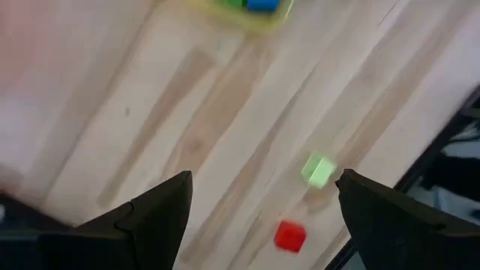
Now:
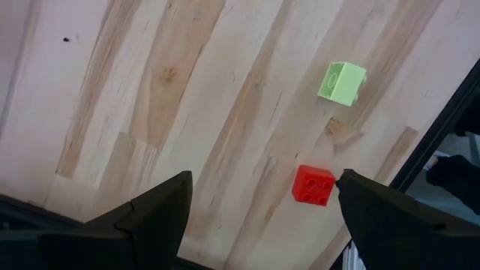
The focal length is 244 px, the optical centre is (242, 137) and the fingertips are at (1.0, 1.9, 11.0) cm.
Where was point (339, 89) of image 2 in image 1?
[315, 176]
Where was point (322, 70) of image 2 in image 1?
[307, 155]
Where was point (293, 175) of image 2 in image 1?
[276, 227]
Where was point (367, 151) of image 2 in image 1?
[332, 216]
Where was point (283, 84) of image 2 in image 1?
[278, 162]
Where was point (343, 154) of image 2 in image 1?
[314, 216]
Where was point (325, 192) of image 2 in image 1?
[298, 242]
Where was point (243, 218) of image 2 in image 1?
[234, 255]
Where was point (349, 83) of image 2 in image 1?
[322, 173]
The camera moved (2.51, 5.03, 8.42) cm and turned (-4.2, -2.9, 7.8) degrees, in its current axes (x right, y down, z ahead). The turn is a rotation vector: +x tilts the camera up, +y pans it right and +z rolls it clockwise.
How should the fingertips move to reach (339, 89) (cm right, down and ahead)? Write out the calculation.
Match in image 1: (315, 176)
Lens distortion: small
With the camera's turn undone = (315, 176) rotated by (4.2, 2.9, -7.8) degrees = (332, 147)
Parallax in y = 147 - 89 = 58 px
Pixels from centre = 147 - 137 = 10 px
Depth = (focal length * move down - pixels from centre * move ahead) / parallax = (244 * 5.03 - 10 * 8.42) / 58 = (1227.32 - 84.2) / 58 = 1143.12 / 58 = 19.7 cm
Right of the camera = (x - centre x) * depth / focal length = (339 - 242) * 19.7 / 244 = 7.8 cm
Down from the camera = (y - centre y) * depth / focal length = (89 - 137) * 19.7 / 244 = -3.9 cm
From the fingertips = (right, down, depth) - fingertips = (7.8, -3.9, 19.7) - (1.0, 1.9, 11.0) = (6.8, -5.8, 8.7) cm
Would closing now pinch that exact spot? no
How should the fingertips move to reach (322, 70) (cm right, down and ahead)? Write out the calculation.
Match in image 1: (307, 155)
Lens distortion: small
With the camera's turn undone = (307, 155) rotated by (4.2, 2.9, -7.8) degrees = (321, 127)
Parallax in y = 127 - 70 = 57 px
Pixels from centre = 127 - 137 = -10 px
Depth = (focal length * move down - pixels from centre * move ahead) / parallax = (244 * 5.03 - (-10) * 8.42) / 57 = (1227.32 - (-84.2)) / 57 = 1311.52 / 57 = 23.0 cm
Right of the camera ~ 7.7 cm
Down from the camera ~ -6.3 cm
From the fingertips = (right, down, depth) - fingertips = (7.7, -6.3, 23.0) - (1.0, 1.9, 11.0) = (6.7, -8.2, 12.0) cm
Would closing now pinch that exact spot? no
